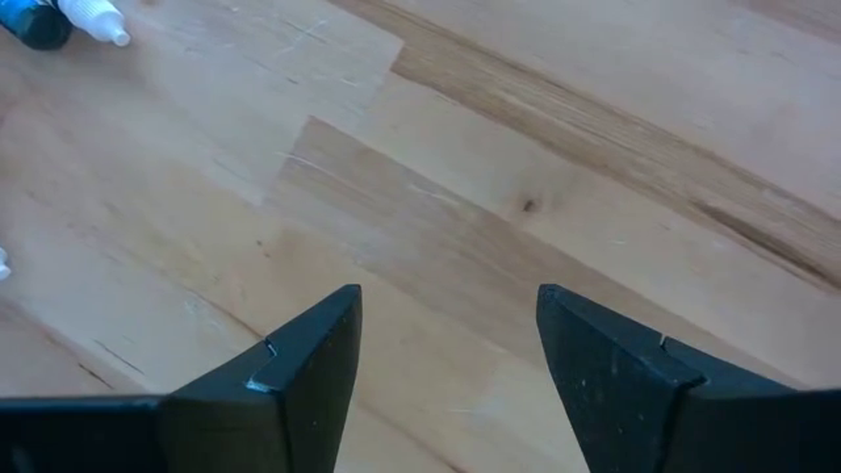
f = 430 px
Left or right of the gripper: the dark bottle?
Answer: I'm going with left.
In the wrist image, what vertical offset does the white cap @ (109, 26) have from the end effector's pointing axis (millimeters)?
Answer: 75 mm up in the wrist view.
What lateral offset separates the white cap @ (109, 26) from the gripper's fingertips (millimeters)?
Answer: Something like 134 mm to the left.
Is moving up or moving down in the wrist cam view what aims the gripper at the dark bottle?
Answer: Up from the camera's view.
